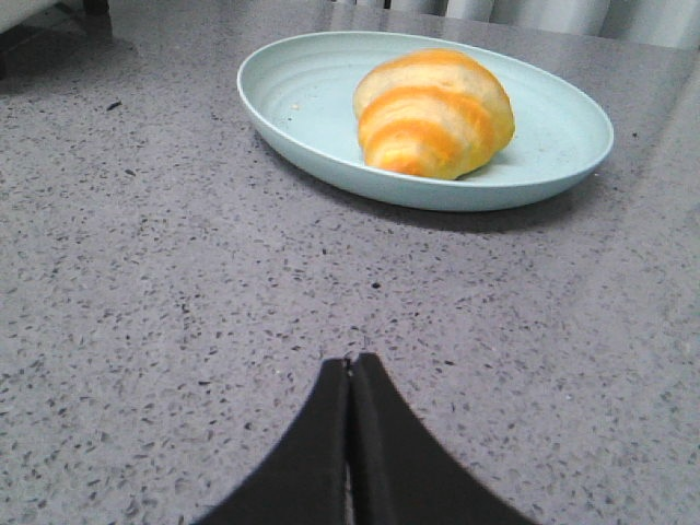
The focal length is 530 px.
### Tell me how far into the scene the bread at pixel (434, 113) sits, measured from the camera.
Around 24.8 centimetres.

### With 30 centimetres more along my pointing direction, would I still be short of the pale green plate at pixel (318, 119)? Answer yes or no.
No.

### The pale green plate at pixel (318, 119) sideways from the fingers: how far?
About 1.8 centimetres left, I think.

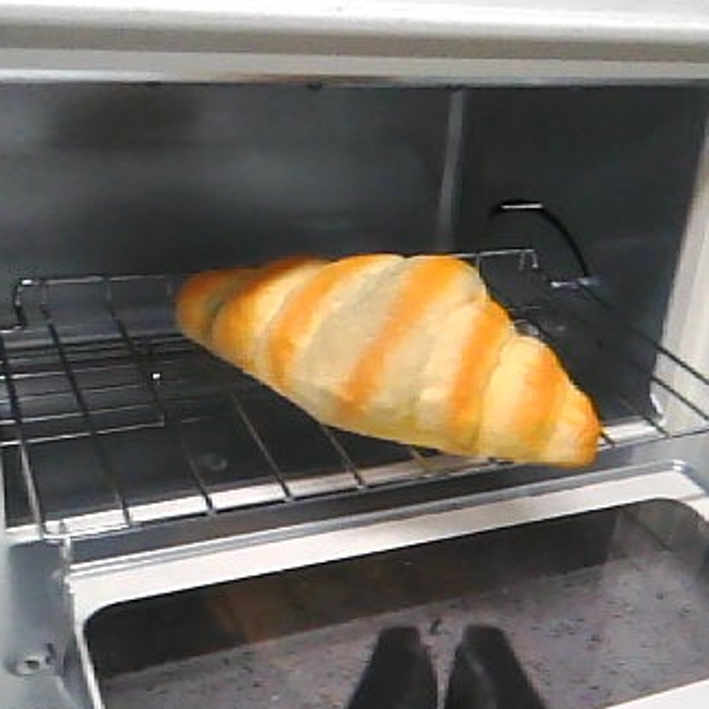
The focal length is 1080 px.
### Tell me how far into the scene the oven at pixel (357, 49) sits, measured from the camera.
Around 31.2 centimetres.

### The oven at pixel (357, 49) sideways from the fingers: how far?
About 2.2 centimetres left, I think.

